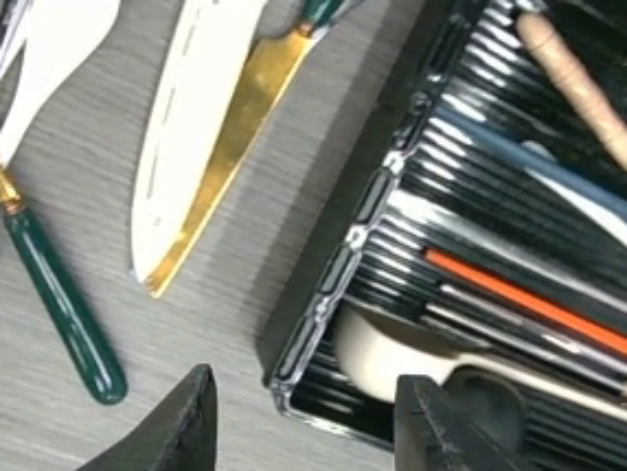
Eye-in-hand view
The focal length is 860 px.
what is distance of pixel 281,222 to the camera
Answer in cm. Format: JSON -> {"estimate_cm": 33.0}
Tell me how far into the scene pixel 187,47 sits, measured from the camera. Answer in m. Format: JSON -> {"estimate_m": 0.304}
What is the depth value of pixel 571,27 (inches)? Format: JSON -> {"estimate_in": 13.0}
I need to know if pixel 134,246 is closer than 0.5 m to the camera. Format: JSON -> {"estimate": true}
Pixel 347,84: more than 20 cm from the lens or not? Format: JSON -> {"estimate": true}
